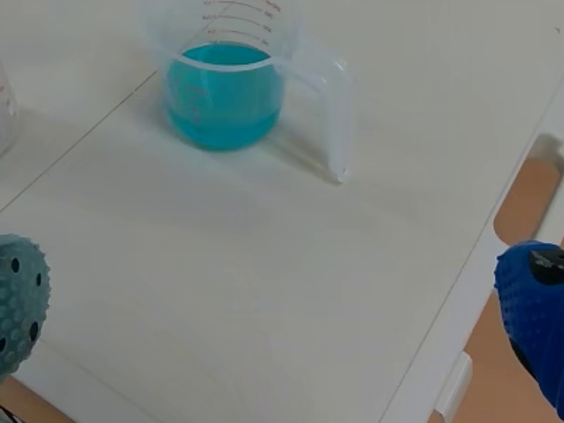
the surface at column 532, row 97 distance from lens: 17.2 in.
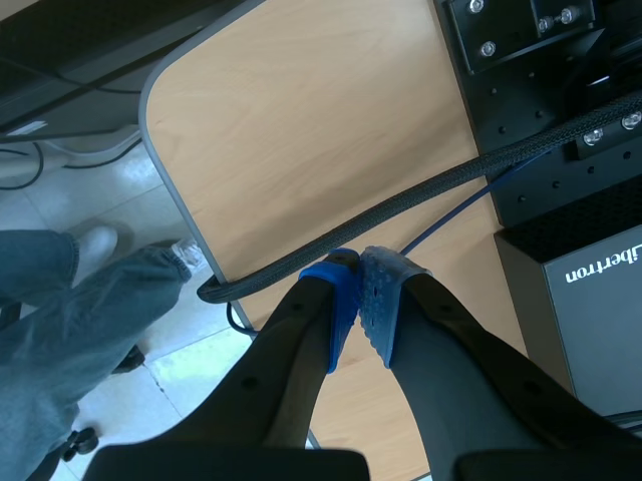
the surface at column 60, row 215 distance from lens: 42.2 in.
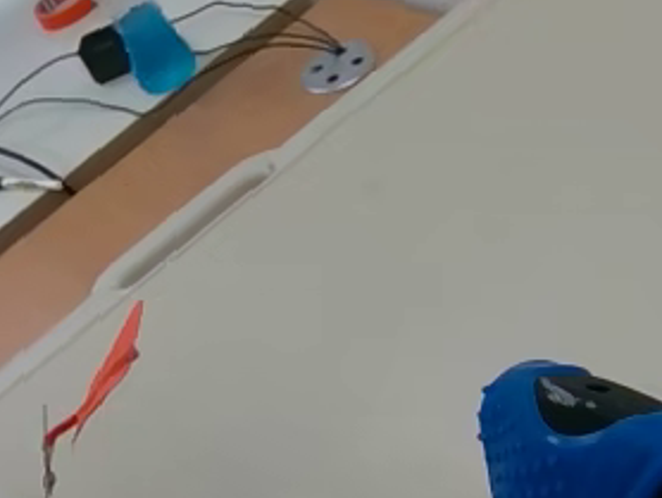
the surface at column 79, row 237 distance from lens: 35.1 in.
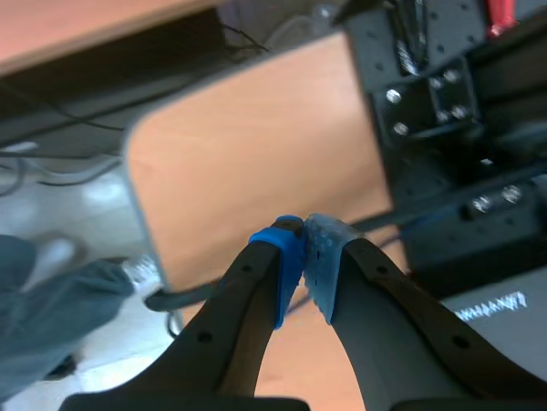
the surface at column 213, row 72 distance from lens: 20.8 in.
